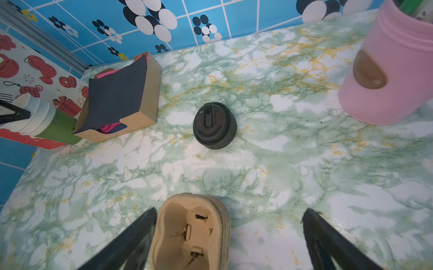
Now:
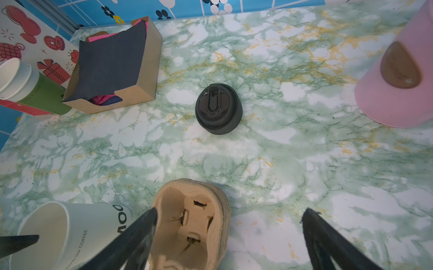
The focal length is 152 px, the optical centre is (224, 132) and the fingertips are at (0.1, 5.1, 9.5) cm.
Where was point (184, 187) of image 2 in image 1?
[184, 200]
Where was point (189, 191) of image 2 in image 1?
[189, 203]
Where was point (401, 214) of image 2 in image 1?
[399, 209]
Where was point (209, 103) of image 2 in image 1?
[205, 121]
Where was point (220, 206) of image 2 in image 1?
[219, 215]
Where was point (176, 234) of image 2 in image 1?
[180, 249]
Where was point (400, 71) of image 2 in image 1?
[368, 74]
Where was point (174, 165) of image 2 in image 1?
[176, 182]
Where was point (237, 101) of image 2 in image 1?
[230, 116]
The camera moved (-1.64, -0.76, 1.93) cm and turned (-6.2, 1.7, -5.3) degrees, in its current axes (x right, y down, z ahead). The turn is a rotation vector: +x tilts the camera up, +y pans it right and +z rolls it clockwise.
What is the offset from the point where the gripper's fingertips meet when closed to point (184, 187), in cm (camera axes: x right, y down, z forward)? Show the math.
In image 1: (184, 200)
Lens distortion: small
Corrected for the turn = (184, 200) rotated by (6.2, -1.7, 5.3) degrees = (176, 178)
Disparity in y = 178 - 187 = -9 px, too small to triangulate
Depth ≈ 20.1 cm
Right of the camera ≈ -5.4 cm
Down from the camera ≈ 6.9 cm
From the fingertips = (right, down, depth) - fingertips = (-5.4, 6.9, 20.1) - (0.1, 5.1, 9.5) = (-5.5, 1.8, 10.6) cm
Between the fingers? no
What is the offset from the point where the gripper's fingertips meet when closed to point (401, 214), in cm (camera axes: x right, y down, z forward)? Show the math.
In image 1: (399, 209)
Lens distortion: small
Corrected for the turn = (399, 209) rotated by (6.2, -1.7, 5.3) degrees = (374, 201)
Disparity in x = 374 - 401 = -27 px
Pixels from centre = 374 - 224 = 150 px
Depth = (focal length × move right - pixels from centre × move ahead) / disparity = (152 × (-1.64) - 150 × 1.93) / (-27) = (-249.28 - 289.5) / (-27) = -538.78 / (-27) = 20.0 cm
Right of the camera ≈ 23.5 cm
Down from the camera ≈ 10.4 cm
From the fingertips = (right, down, depth) - fingertips = (23.5, 10.4, 20.0) - (0.1, 5.1, 9.5) = (23.4, 5.3, 10.5) cm
Between the fingers? no
